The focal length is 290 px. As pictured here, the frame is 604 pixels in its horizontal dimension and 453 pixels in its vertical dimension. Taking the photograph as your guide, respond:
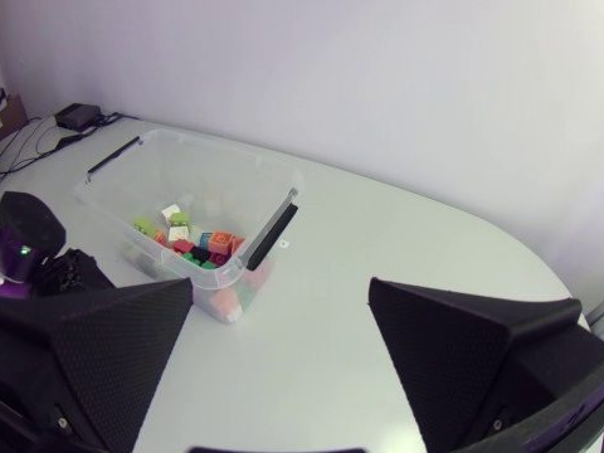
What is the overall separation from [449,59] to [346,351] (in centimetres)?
52.9

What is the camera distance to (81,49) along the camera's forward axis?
68.8 cm

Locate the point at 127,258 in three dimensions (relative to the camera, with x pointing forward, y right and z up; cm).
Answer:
(44.2, -30.9, -6.1)

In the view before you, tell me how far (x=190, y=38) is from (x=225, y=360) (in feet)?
2.338

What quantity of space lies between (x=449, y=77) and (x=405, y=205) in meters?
0.289

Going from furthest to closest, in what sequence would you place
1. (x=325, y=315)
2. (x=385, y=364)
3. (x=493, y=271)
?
(x=493, y=271) → (x=325, y=315) → (x=385, y=364)

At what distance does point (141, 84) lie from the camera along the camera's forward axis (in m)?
0.722

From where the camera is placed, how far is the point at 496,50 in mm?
360

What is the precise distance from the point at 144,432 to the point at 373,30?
74.2 centimetres

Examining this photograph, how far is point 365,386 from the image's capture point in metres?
0.337

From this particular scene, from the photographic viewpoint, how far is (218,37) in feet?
1.789

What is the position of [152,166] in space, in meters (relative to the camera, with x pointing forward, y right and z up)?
(0.433, -0.253, 0.100)

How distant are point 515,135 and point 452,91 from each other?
0.167 meters

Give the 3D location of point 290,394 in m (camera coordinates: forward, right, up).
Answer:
(0.325, -0.012, -0.218)

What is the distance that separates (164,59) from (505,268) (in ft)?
3.261

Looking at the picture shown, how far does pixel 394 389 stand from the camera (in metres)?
0.334

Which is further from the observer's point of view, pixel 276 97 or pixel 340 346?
pixel 276 97

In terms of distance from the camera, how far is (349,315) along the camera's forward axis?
1.356ft

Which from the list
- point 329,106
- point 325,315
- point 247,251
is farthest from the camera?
point 329,106

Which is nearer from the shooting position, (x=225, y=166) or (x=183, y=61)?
(x=225, y=166)

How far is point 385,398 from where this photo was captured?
32.6cm

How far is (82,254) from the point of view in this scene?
0.700 ft

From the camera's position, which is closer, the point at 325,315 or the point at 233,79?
the point at 325,315
